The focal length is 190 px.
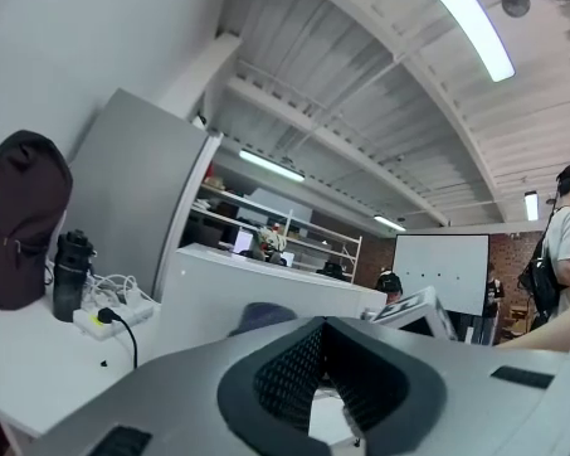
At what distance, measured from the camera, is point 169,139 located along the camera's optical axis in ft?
2.481

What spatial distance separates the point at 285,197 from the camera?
4538mm

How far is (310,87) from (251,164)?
233.9 cm

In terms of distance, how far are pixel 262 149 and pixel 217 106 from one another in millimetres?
1533

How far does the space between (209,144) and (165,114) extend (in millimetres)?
247

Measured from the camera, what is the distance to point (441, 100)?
3.758 feet

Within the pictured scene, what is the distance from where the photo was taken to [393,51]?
3.139 ft

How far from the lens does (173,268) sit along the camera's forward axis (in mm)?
271

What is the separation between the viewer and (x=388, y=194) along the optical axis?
371.3 cm

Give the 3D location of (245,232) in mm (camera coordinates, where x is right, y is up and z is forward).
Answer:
(-624, -71, 3079)

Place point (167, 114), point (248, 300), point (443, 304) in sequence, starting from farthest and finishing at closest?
1. point (443, 304)
2. point (167, 114)
3. point (248, 300)

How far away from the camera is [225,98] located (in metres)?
2.452

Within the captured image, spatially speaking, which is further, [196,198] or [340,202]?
[340,202]

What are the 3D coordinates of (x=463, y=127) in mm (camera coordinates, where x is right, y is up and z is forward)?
(1798, 1067, 1268)

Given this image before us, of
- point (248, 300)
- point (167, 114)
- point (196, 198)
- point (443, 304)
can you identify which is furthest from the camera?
point (196, 198)

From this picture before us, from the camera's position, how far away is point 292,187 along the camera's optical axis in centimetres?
433.2

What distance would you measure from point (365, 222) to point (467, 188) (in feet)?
8.455

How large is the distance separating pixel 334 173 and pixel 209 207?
2.491m

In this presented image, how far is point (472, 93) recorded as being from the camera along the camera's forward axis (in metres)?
1.021

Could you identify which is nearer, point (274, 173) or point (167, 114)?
point (167, 114)

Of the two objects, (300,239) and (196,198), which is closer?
(196,198)

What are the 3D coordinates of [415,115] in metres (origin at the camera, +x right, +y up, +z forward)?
(1.448, 1.325, 1.637)

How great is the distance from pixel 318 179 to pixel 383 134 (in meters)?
2.106
